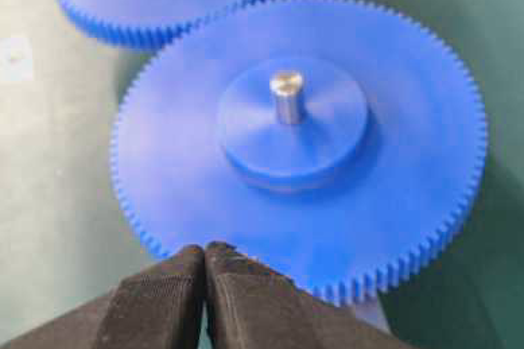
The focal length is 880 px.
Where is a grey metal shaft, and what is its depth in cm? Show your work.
Location: (287, 84)
Edges: (286, 72), (288, 124)
Span in the image = √((288 - 286)² + (124 - 72)²) = 52 px
Physical span ≈ 2.0 cm
Depth = focal length · physical span / span in the image = 880 · 2.0 / 52 = 33.8 cm
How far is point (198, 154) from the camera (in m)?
0.347
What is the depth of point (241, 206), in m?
0.333
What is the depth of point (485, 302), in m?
0.352
